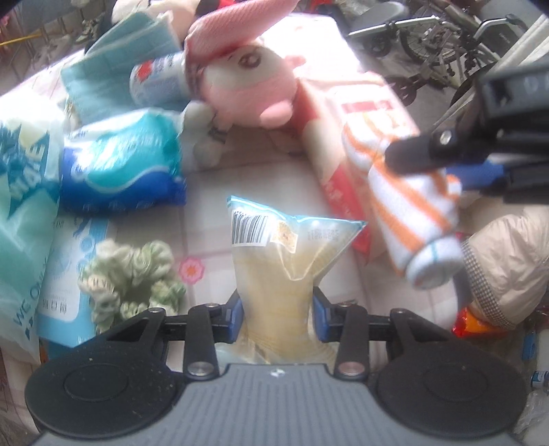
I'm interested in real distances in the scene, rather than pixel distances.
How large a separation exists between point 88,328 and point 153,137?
0.166m

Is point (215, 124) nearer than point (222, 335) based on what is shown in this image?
No

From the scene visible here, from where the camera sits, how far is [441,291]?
0.756 ft

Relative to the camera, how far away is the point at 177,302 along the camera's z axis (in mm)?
181

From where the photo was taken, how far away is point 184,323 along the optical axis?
88mm

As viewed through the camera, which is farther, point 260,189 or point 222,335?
point 260,189

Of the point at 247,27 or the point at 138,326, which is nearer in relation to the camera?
the point at 138,326

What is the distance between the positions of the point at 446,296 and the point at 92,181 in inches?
14.02

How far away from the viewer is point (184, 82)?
7.95 inches

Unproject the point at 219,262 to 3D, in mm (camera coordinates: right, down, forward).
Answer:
(-46, 26, 206)

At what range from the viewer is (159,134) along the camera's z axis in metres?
0.187

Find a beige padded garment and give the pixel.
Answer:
(508,261)

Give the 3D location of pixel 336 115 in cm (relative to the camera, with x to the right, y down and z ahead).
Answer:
(5.2, -10.0, 20.2)

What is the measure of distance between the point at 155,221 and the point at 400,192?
0.190 m

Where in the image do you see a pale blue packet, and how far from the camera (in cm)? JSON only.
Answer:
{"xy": [65, 285], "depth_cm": 16.1}

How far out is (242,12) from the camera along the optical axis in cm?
14.9

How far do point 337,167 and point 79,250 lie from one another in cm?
23.0

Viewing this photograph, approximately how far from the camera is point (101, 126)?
7.05 inches

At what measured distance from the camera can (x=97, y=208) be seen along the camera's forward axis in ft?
0.596
